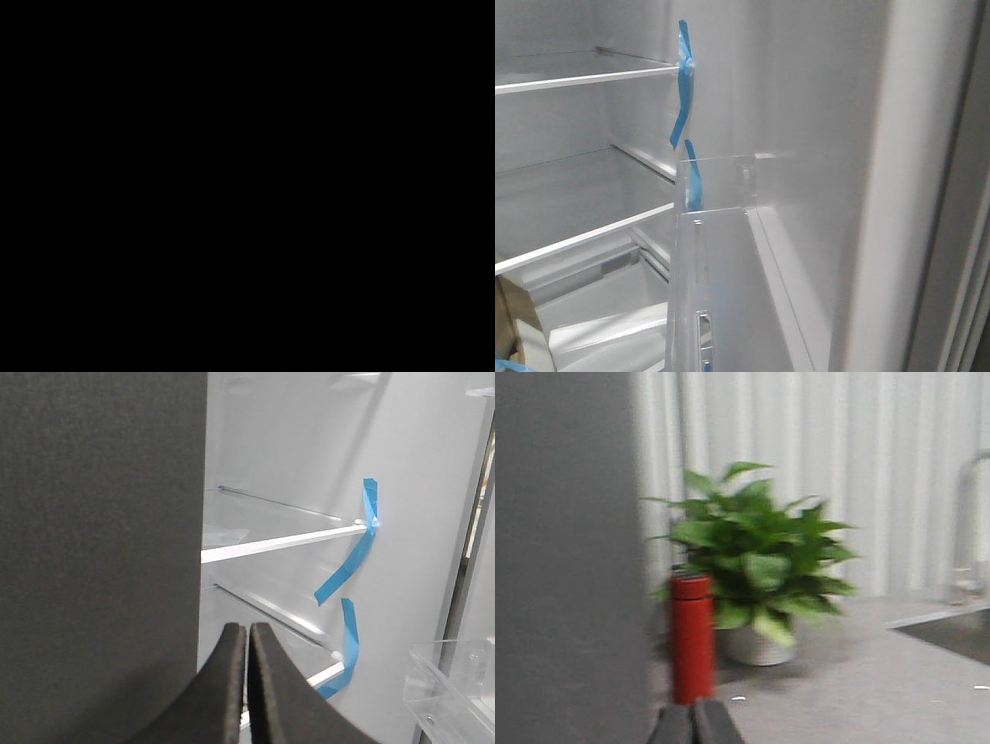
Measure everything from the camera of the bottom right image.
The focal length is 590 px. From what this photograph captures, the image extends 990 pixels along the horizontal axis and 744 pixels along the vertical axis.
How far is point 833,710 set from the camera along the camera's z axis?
0.978 m

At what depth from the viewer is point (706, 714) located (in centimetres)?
10.5

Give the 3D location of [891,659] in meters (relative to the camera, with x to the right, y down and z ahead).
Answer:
(0.291, 0.201, 1.185)

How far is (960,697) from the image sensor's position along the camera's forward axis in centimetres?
104.3

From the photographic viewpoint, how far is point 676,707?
0.109 metres

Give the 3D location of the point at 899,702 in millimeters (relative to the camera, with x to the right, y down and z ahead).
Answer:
(263, 243, 1014)

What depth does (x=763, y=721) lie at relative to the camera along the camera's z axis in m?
0.937

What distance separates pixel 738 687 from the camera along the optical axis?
1.046m

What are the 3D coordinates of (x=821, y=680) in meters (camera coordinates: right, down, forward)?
(0.143, 0.223, 1.083)

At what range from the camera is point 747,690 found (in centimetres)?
103.7

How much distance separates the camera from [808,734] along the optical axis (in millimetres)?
900

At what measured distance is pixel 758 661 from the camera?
1130 millimetres
